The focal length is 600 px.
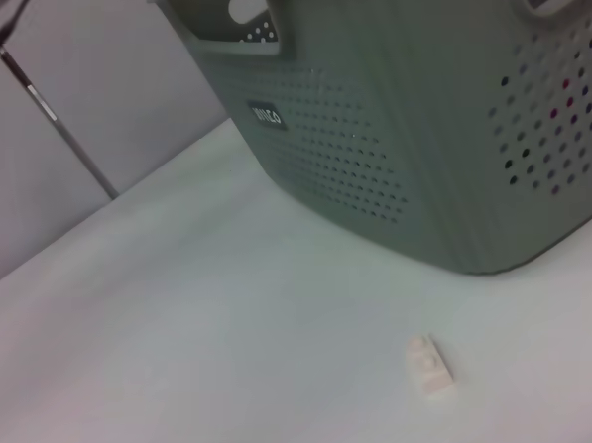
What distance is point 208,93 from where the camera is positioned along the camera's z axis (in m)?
0.82

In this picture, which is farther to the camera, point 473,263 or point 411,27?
point 473,263

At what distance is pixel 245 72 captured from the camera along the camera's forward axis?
402mm

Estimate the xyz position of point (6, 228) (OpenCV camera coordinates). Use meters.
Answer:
(-0.362, 0.009, 0.761)

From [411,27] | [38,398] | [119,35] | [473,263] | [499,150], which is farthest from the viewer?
[119,35]

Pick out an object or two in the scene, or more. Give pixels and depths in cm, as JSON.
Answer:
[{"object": "small white block", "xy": [428, 365], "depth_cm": 30.2}, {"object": "white desk", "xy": [177, 316], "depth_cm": 47.8}, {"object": "storage bin", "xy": [394, 129], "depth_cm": 29.5}, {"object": "small black label", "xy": [266, 114], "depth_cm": 42.7}]

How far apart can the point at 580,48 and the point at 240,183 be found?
393mm

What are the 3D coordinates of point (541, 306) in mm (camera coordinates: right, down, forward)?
(126, 44, 310)

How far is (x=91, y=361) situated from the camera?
488 millimetres

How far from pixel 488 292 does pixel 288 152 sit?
0.594ft

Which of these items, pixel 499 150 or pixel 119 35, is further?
pixel 119 35

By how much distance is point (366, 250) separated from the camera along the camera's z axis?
42.3 cm

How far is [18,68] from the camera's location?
713 millimetres

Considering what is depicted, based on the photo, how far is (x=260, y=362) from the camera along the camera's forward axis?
0.38 metres

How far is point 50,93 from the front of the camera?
734 millimetres

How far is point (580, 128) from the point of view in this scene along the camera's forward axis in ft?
1.00

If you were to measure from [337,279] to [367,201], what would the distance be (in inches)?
2.64

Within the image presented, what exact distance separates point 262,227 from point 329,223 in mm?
75
